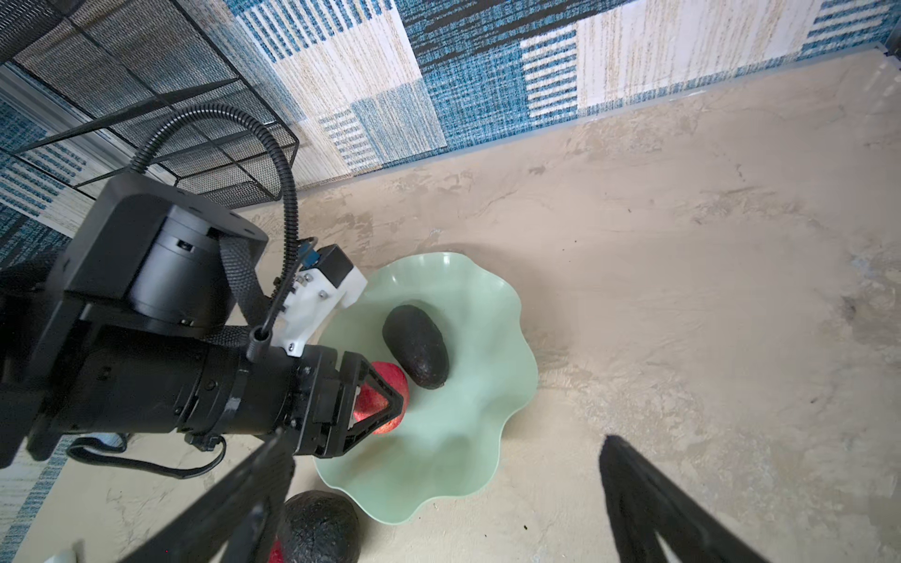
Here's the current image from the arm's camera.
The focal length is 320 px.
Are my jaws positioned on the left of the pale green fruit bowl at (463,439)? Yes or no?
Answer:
yes
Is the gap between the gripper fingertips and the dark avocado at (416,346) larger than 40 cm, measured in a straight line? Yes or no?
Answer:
no
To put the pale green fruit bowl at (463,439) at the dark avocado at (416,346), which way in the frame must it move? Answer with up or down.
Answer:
up
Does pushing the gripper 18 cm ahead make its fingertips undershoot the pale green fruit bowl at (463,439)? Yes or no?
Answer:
no
